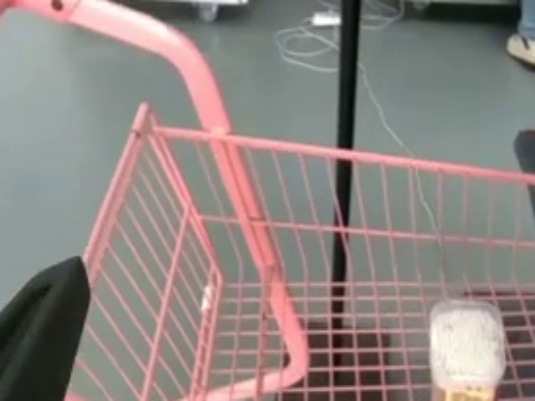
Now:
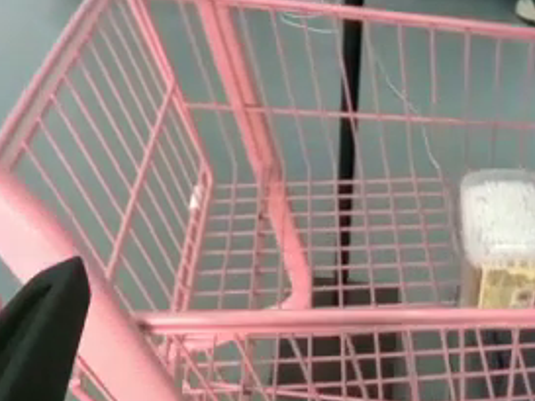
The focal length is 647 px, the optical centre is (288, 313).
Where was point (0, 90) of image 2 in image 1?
[15, 131]
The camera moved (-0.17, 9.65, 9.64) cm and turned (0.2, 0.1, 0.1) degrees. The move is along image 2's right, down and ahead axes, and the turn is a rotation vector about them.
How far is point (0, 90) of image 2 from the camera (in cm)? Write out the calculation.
Same point in image 1: (15, 131)
Lens distortion: small
Corrected for the turn = (15, 131) rotated by (-0.2, -0.1, -0.1) degrees = (14, 134)
Shift in y = 134 - 90 = 44 px
Pixels from centre = 134 - 313 = -179 px
Depth = (focal length × move down - pixels from centre × move ahead) / shift = (647 × 9.65 - (-179) × 9.64) / 44 = (6243.55 - (-1725.56)) / 44 = 7969.11 / 44 = 181.1 cm
